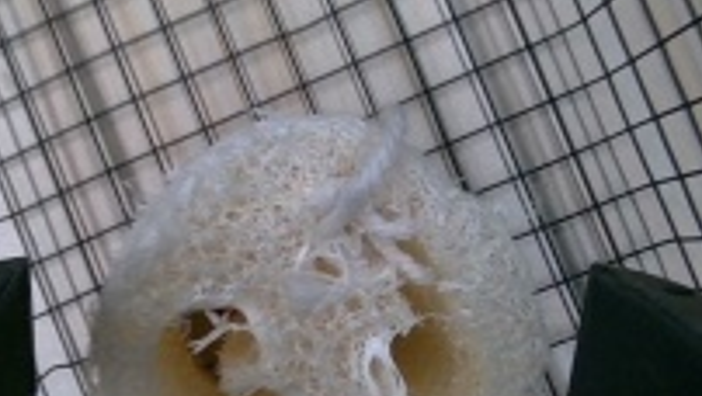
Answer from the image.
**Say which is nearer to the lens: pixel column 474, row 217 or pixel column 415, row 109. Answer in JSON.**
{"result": "pixel column 474, row 217"}

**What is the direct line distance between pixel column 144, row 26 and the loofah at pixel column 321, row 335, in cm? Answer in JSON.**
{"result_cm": 11.1}

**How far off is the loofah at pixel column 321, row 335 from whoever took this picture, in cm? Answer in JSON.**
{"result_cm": 10.0}

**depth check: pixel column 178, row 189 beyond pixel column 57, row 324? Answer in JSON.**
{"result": false}

